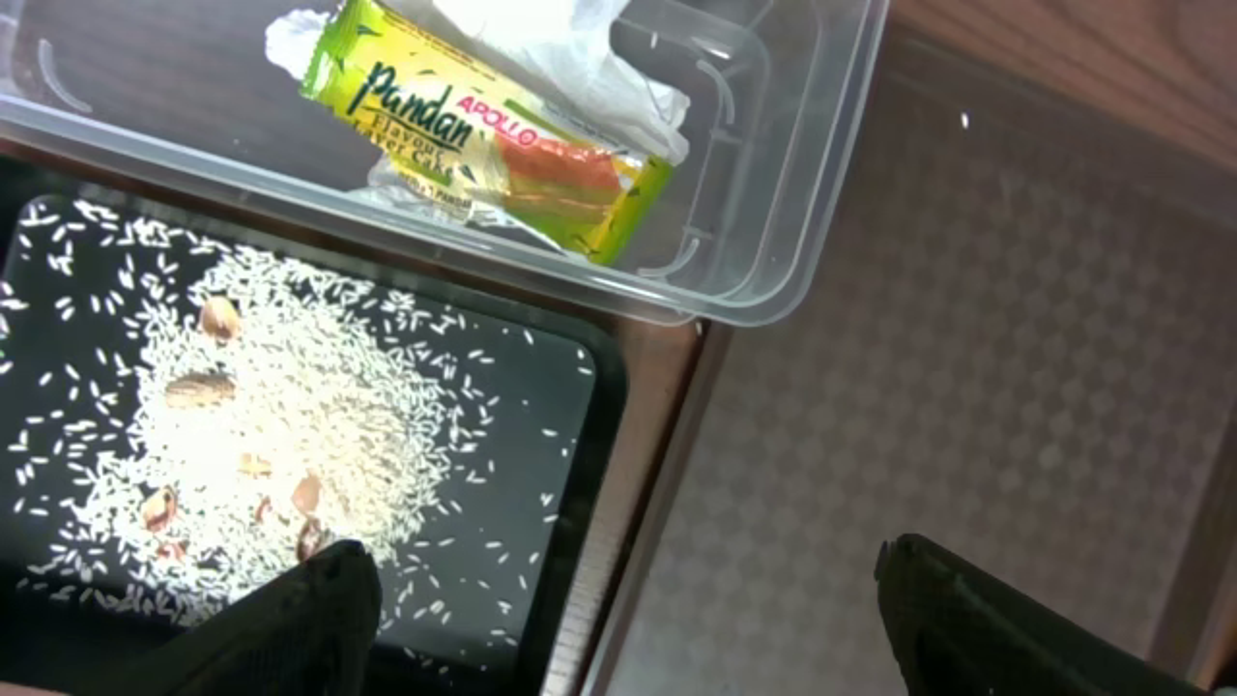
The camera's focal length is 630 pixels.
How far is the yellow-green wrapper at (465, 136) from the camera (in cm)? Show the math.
Actual span: about 13.2 cm
Endpoints: (316, 54), (632, 229)
Span in pixels = sqrt((632 - 316)^2 + (229 - 54)^2) = 361 px
Depth = focal length * actual span / span in pixels = 630 * 13.2 / 361 = 23.0 cm
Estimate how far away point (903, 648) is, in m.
0.09
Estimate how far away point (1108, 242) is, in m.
0.32
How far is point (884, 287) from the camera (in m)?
0.31
